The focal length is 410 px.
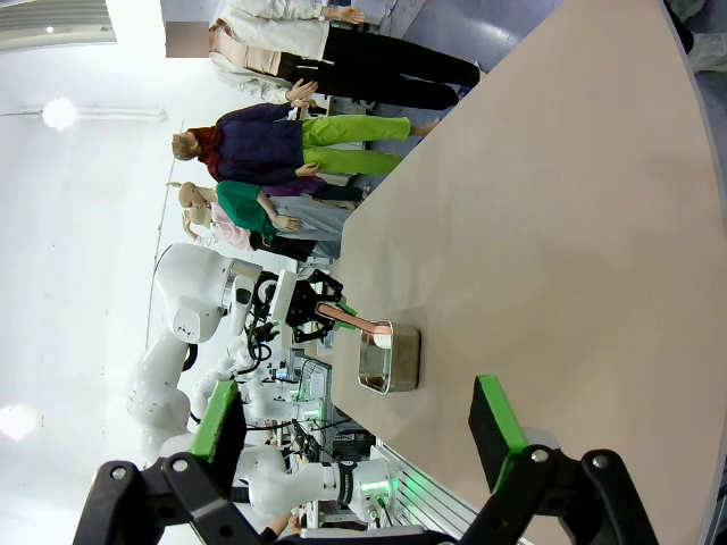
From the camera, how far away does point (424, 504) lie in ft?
2.866

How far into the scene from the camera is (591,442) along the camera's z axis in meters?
0.309

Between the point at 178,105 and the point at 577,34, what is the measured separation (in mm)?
4654

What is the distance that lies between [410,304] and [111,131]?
15.233 feet

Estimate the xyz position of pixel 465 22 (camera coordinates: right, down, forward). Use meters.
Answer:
(0.676, -1.730, 2.347)

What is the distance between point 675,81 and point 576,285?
214 millimetres

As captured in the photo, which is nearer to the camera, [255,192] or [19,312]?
[255,192]

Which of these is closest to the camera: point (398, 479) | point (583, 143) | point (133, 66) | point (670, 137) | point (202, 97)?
point (670, 137)

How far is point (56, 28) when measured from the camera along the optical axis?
2623mm

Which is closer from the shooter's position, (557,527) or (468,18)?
(557,527)

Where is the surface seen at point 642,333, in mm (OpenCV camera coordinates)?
(223, 44, 278)

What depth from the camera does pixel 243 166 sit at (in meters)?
2.568

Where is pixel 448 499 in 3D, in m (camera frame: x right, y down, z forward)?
(0.178, 0.469, 0.782)

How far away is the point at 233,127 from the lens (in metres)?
2.482

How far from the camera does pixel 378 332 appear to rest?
72.0 centimetres

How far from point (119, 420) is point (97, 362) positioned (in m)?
0.690

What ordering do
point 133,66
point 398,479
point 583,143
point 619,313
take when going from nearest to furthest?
1. point 619,313
2. point 583,143
3. point 398,479
4. point 133,66

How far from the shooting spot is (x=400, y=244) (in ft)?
2.729

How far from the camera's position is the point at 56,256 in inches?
143.92

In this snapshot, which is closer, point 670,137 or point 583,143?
point 670,137

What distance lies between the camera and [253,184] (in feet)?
8.723

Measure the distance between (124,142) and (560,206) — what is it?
480.9cm

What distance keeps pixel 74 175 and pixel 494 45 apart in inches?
171.57
